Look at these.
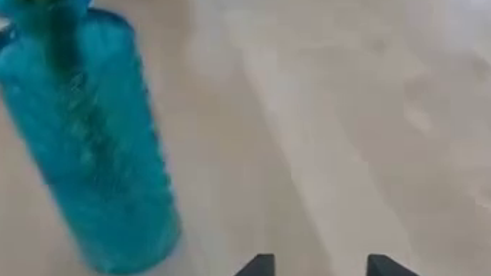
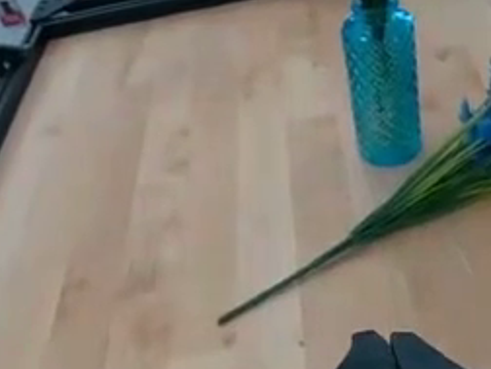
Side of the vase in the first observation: left.
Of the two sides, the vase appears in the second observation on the right.
